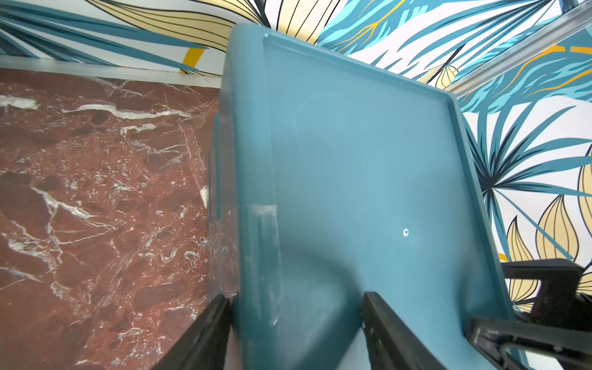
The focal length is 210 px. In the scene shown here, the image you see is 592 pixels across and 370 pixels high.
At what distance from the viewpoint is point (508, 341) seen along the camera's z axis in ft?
0.365

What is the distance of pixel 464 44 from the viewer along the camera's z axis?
1.437ft

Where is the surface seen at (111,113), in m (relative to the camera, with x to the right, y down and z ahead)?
(-0.230, -0.083, 0.258)

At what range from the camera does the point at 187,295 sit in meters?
0.252

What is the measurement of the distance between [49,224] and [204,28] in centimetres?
27.1

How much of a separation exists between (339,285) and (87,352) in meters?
0.279

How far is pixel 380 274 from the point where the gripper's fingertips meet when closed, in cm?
4.5

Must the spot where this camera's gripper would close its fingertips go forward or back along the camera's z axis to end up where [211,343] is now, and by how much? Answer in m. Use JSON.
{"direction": "back", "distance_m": 0.022}

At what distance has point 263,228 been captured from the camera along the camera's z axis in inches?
3.05

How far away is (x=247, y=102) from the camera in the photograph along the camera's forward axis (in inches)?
3.47

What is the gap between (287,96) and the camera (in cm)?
10.5

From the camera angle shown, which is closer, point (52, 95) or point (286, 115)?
point (286, 115)

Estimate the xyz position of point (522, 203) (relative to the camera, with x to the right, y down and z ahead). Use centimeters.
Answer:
(57.1, 4.6, 51.9)

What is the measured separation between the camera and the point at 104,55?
26.9 cm

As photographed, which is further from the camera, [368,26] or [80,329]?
[368,26]

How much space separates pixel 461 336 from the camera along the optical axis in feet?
0.398

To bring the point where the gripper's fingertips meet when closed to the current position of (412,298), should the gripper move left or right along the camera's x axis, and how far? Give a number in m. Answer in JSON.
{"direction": "right", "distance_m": 0.063}

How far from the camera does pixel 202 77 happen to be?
332mm

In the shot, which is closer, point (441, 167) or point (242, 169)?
point (242, 169)

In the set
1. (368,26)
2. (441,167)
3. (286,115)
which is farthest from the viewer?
(368,26)

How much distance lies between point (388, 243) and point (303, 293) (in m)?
0.056

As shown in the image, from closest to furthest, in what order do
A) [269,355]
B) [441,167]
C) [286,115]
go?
[269,355], [286,115], [441,167]

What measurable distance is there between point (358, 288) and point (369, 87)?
4.51 inches

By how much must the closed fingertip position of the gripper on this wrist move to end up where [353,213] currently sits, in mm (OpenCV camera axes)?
(30, -36, 12)

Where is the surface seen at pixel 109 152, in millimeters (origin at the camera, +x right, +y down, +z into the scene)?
(-223, -36, 248)

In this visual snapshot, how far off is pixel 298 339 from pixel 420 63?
570mm

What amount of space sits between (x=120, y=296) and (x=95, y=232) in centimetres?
7.1
